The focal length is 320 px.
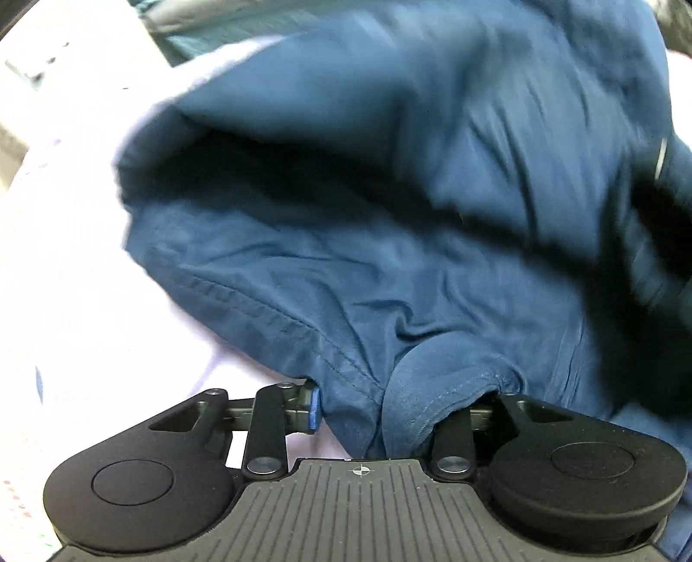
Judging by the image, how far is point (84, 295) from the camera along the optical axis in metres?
0.200

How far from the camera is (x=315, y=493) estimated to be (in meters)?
0.054

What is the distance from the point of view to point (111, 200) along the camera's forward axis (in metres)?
0.231

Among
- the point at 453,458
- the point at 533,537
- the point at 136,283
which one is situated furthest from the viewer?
the point at 136,283

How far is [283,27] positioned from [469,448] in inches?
39.50

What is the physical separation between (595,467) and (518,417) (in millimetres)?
30

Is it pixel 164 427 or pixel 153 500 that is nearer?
pixel 153 500

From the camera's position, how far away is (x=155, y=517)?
0.124ft

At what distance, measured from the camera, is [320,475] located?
0.060 metres

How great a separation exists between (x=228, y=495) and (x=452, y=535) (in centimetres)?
4.2

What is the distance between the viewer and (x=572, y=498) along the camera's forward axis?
0.039 metres

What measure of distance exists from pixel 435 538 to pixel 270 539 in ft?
0.092

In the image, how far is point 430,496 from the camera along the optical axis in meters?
0.053

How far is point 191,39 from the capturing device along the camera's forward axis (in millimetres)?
699

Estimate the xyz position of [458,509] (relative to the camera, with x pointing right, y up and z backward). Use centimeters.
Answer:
(2.0, -4.1, -4.9)

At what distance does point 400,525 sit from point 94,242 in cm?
31.2

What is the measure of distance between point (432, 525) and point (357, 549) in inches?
0.56

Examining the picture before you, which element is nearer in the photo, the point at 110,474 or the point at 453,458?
the point at 110,474

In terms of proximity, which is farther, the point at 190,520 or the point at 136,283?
the point at 136,283

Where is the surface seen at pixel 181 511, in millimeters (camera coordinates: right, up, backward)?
(-31, -40, -42)

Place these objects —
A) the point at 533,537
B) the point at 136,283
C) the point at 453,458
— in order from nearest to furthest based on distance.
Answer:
1. the point at 533,537
2. the point at 453,458
3. the point at 136,283

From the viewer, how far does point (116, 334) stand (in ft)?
0.604

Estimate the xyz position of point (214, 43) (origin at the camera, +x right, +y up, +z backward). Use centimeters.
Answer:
(-45.2, 79.5, -72.2)
